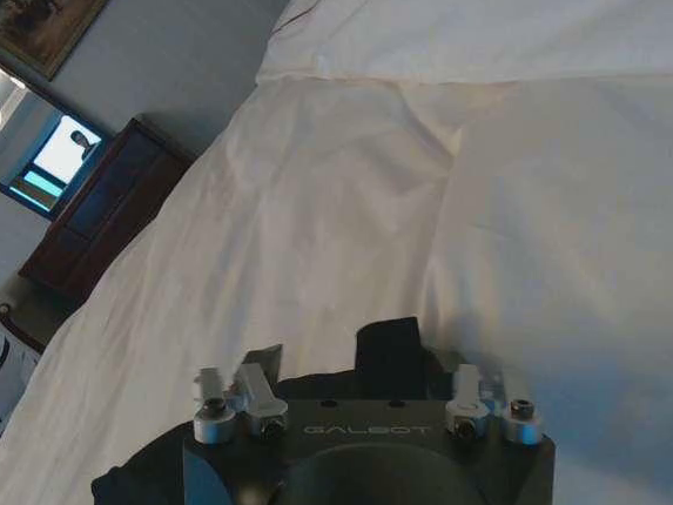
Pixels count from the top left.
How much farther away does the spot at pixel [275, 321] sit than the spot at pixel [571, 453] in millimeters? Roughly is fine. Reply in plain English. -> 231 mm, approximately.
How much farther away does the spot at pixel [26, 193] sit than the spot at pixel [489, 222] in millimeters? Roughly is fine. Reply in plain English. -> 2706 mm, approximately.
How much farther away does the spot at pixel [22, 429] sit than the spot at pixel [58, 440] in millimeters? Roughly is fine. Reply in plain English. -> 348 mm, approximately.
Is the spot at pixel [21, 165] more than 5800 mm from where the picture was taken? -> No.
